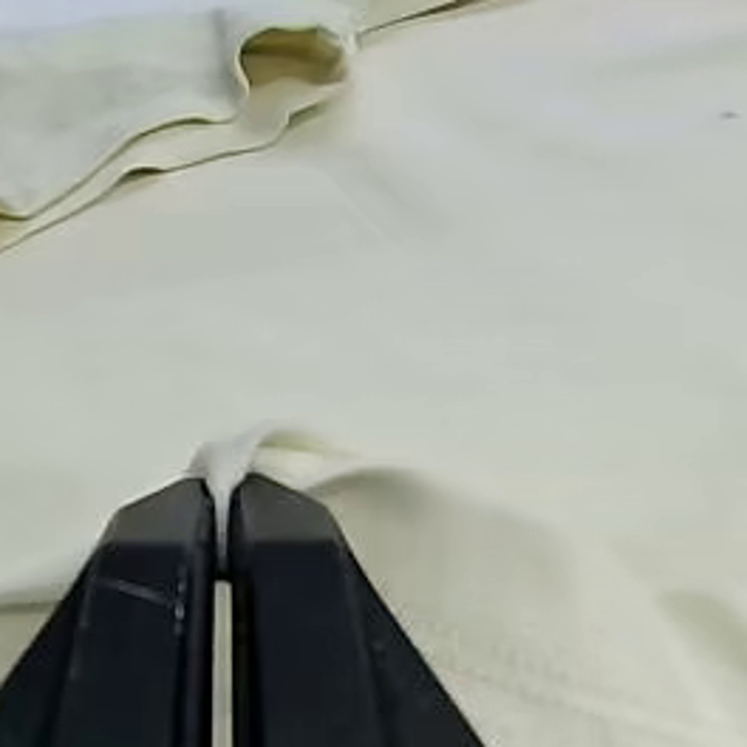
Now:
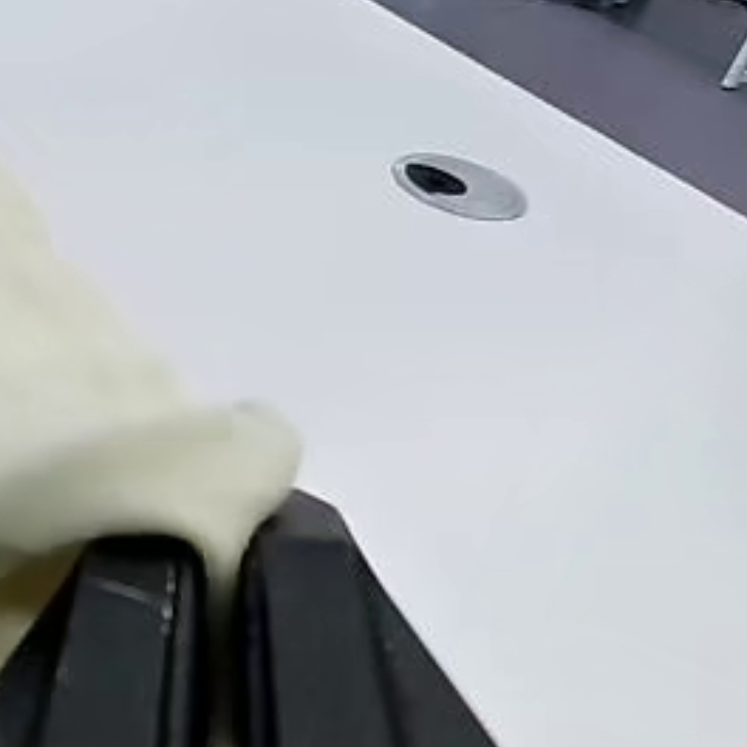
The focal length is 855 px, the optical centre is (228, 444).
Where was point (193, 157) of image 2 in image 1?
out of view
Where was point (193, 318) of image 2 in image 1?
out of view
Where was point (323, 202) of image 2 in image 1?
out of view
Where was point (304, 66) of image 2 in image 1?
out of view
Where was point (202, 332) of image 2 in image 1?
out of view
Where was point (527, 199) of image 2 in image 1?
out of view
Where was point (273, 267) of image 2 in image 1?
out of view
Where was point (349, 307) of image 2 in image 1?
out of view
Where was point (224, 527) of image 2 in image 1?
moved
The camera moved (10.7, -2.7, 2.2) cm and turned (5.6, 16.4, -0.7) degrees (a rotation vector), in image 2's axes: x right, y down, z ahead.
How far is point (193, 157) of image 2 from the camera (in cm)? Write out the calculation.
Match in image 1: out of view, so can't triangulate
Depth ~ 33.7 cm
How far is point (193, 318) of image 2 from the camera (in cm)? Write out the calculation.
Match in image 1: out of view, so can't triangulate
Depth ~ 25.5 cm
